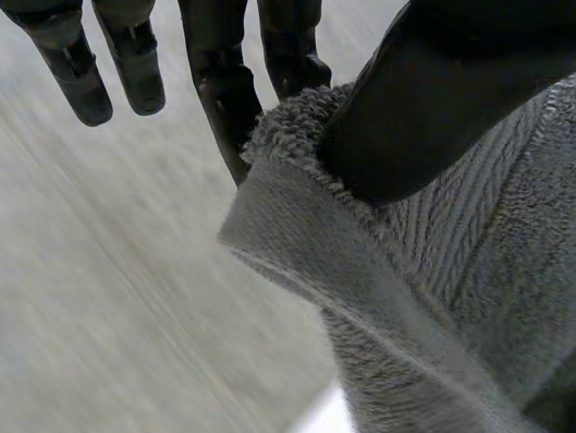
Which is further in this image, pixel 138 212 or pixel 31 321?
pixel 138 212

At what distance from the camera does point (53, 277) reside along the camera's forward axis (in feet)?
1.860

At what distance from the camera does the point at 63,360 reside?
0.535 metres

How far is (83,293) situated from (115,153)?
0.230m

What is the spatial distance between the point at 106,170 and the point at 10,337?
0.891 feet

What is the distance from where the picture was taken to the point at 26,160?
60.9 cm

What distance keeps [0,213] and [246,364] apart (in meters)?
0.409

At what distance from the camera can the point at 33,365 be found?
519 millimetres

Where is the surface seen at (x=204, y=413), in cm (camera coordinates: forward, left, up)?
(58.6, 11.8, -27.8)

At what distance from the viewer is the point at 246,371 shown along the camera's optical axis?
63.5 cm

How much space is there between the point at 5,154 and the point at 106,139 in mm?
142

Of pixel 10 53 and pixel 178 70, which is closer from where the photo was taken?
pixel 10 53

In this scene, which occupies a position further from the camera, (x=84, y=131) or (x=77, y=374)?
(x=84, y=131)

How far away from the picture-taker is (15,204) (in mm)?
581

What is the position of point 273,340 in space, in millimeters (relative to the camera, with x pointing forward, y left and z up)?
(672, 23, -198)

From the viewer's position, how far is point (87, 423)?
52.0cm

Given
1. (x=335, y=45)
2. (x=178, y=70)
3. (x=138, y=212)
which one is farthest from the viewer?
(x=335, y=45)

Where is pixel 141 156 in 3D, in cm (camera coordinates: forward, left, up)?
(69.0, 23.9, 9.7)

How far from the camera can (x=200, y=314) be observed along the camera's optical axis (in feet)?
2.090

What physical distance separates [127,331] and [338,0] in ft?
2.716

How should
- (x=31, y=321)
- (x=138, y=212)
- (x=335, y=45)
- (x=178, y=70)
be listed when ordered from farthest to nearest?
1. (x=335, y=45)
2. (x=178, y=70)
3. (x=138, y=212)
4. (x=31, y=321)

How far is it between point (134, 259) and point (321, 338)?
12.97 inches

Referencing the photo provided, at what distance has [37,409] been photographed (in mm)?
503
